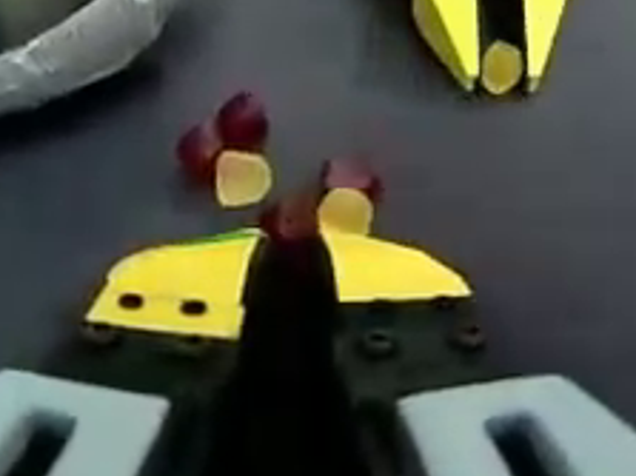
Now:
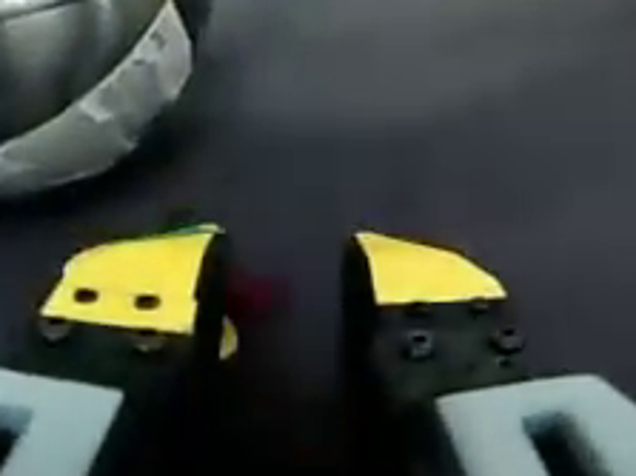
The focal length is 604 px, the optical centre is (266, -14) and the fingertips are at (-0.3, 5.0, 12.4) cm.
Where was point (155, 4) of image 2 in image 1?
out of view
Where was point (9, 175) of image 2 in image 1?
[33, 78]
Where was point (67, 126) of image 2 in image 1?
[105, 11]
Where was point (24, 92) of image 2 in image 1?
out of view
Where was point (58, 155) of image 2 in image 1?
[94, 46]
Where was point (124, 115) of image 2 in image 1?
out of view
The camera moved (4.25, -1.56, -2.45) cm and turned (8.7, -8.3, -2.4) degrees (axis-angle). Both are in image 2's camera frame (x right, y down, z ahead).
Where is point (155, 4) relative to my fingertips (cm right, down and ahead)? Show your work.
In image 1: out of view, so can't triangulate
Estimated depth: about 19.4 cm
Right of the camera = (x - centre x) * depth / focal length = (155 - 266) * 19.4 / 604 = -3.6 cm
Down from the camera = (y - centre y) * depth / focal length = (4 - (-14)) * 19.4 / 604 = 0.6 cm
Offset = (right, down, depth) - fingertips = (-3.6, 0.6, 19.4) - (-0.3, 5.0, 12.4) = (-3.3, -4.4, 7.0) cm
Would closing now pinch that exact spot? no
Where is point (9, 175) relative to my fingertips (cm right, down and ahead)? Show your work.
In image 1: (33, 78)
Lens distortion: too large to triangulate
Estimated depth: about 18.1 cm
Right of the camera: about -8.5 cm
Down from the camera: about 6.3 cm
Offset = (right, down, depth) - fingertips = (-8.5, 6.3, 18.1) - (-0.3, 5.0, 12.4) = (-8.2, 1.3, 5.7) cm
Would closing now pinch that exact spot? no
